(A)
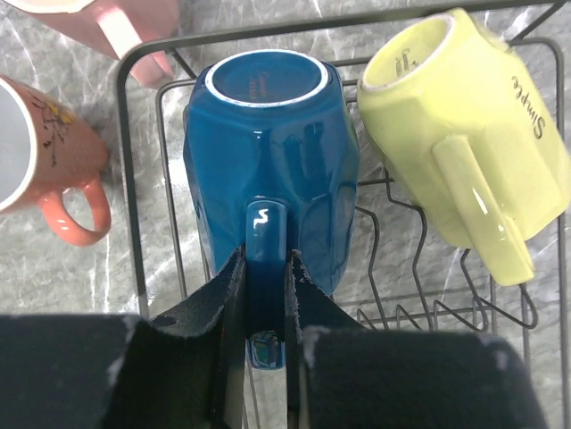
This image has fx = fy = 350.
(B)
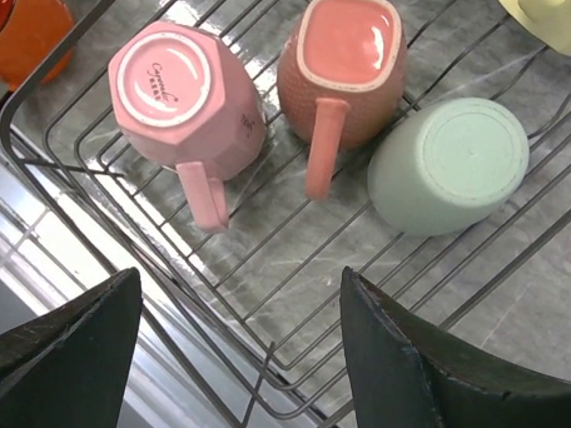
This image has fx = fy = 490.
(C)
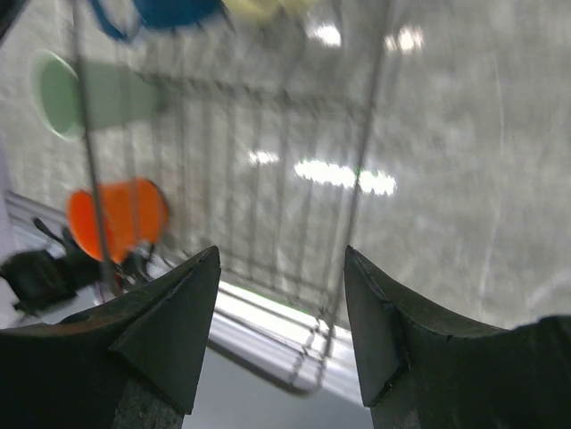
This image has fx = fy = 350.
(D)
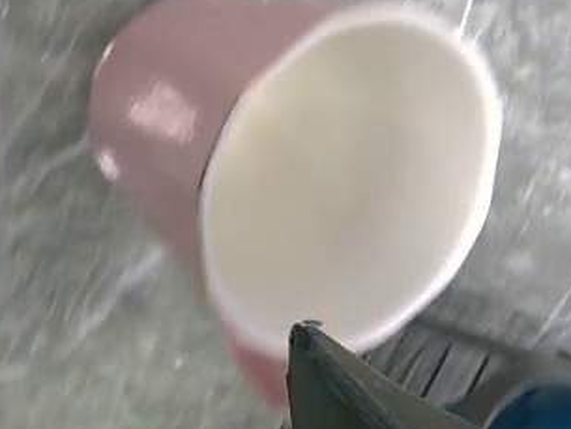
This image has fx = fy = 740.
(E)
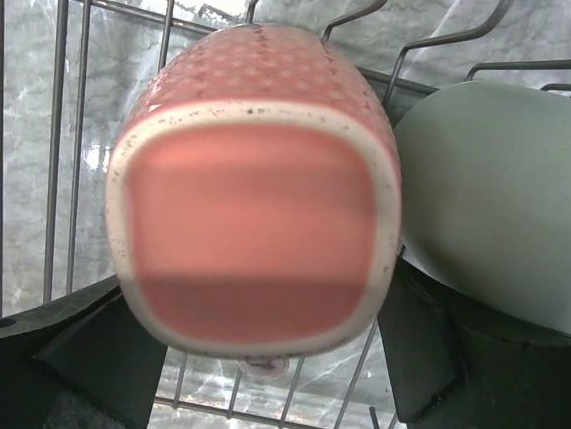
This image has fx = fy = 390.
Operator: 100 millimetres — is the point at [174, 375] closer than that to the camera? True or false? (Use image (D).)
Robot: false
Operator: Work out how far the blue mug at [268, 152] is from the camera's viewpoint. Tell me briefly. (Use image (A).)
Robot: Around 124 millimetres.
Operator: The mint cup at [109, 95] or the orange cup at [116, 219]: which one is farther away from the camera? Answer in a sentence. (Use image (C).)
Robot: It would be the orange cup.
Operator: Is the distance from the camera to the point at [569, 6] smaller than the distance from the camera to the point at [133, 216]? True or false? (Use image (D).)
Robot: false
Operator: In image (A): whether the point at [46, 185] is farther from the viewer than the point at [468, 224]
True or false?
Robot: true
